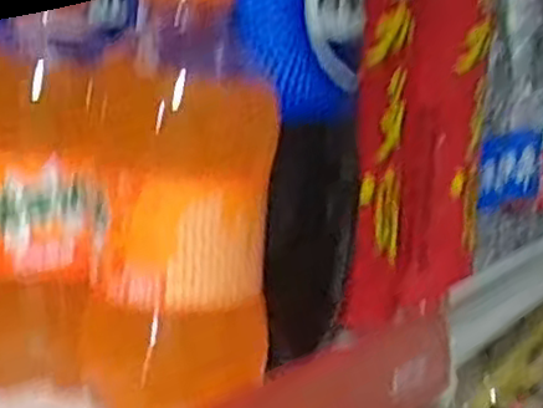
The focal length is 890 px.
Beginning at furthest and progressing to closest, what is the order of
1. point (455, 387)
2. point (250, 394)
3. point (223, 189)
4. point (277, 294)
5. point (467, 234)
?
1. point (455, 387)
2. point (467, 234)
3. point (277, 294)
4. point (250, 394)
5. point (223, 189)

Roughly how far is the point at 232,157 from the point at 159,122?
2.5 cm

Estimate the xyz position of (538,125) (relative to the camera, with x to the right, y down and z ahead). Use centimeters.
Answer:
(17.4, -5.2, 56.9)

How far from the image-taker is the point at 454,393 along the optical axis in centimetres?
65.3

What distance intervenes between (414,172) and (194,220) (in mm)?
206

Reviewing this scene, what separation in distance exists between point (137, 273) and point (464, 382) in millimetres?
437

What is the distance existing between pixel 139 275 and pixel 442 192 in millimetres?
225

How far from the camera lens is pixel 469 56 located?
0.45 metres

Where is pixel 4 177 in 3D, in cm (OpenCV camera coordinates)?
(-9.0, -0.9, 30.9)

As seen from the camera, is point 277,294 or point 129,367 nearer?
point 129,367

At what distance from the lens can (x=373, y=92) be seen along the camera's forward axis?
41.1 cm

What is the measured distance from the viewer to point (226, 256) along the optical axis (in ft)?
0.93

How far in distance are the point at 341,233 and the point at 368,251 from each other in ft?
0.18

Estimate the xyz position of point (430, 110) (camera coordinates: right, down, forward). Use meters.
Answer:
(0.081, -0.048, 0.451)

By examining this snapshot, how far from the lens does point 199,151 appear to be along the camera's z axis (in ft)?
0.91

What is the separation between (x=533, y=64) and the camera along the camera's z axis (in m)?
0.56

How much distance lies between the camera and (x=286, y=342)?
346 mm

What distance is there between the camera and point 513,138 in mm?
544

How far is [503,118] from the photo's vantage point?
530 mm

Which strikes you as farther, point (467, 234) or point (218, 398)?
point (467, 234)

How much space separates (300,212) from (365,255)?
2.96 inches

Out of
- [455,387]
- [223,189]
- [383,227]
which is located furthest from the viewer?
[455,387]
